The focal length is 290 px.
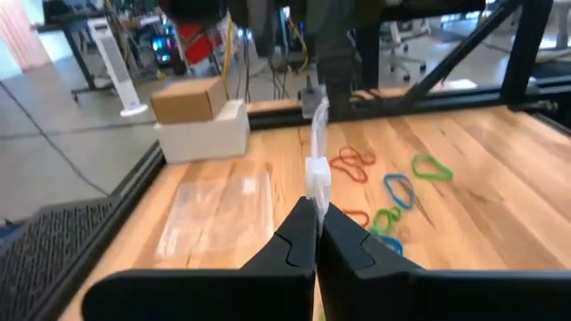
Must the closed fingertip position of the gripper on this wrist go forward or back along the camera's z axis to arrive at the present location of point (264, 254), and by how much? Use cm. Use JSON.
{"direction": "back", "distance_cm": 4.6}

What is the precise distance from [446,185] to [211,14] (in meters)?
0.39

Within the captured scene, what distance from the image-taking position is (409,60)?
10.353 ft

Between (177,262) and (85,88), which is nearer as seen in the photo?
(177,262)

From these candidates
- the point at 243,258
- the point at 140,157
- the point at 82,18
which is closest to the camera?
the point at 243,258

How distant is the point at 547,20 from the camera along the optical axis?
519 millimetres

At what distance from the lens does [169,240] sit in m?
0.39

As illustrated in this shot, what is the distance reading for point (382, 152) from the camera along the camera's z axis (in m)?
0.51

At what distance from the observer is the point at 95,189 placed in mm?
2017

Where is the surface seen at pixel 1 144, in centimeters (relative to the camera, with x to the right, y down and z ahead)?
(-300.3, -20.2, 300.3)

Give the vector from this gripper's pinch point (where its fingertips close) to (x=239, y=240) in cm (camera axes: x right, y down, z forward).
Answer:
(-7.3, 8.1, 26.7)

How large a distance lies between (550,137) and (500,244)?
0.976ft

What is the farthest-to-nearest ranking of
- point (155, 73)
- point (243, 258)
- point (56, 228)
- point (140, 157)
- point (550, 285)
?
point (155, 73) → point (140, 157) → point (56, 228) → point (243, 258) → point (550, 285)

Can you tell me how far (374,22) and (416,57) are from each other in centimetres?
355.7

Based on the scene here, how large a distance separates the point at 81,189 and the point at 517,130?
2447 mm

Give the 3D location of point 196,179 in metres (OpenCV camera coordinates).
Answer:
(-0.162, 0.029, 0.514)

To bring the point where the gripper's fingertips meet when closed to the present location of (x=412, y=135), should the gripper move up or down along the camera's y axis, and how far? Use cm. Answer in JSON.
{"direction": "up", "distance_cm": 7.3}

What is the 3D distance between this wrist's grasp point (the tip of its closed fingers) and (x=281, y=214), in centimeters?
30.5

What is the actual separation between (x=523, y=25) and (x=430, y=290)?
706 millimetres

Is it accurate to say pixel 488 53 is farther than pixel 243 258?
Yes

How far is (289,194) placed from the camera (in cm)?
44.5

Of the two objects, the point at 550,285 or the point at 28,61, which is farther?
the point at 28,61

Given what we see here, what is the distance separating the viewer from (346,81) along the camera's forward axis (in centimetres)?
59.2

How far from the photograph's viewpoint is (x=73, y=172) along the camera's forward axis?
2275 mm

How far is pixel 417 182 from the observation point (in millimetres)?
432

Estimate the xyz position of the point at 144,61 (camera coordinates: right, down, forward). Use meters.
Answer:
(-1.967, -1.396, 3.953)

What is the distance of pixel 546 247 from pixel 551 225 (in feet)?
0.14
